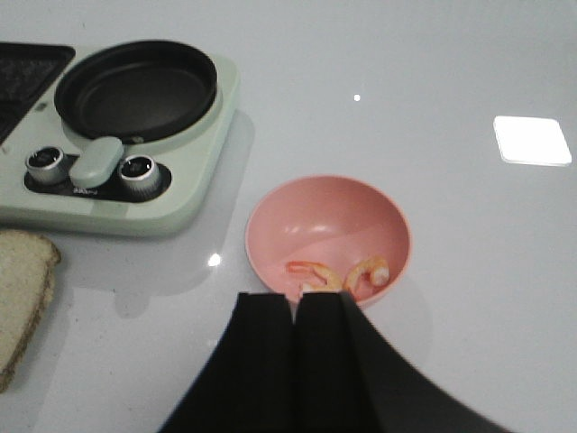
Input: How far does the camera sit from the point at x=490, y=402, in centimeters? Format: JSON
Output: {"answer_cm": 32.3}
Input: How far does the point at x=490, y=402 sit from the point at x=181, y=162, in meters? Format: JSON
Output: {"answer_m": 0.318}
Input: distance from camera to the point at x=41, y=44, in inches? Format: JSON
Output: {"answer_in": 21.8}
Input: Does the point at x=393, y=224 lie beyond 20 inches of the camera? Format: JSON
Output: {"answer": false}
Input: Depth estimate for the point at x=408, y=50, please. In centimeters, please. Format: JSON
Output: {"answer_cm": 62.2}
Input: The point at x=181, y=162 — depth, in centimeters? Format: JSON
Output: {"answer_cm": 40.8}
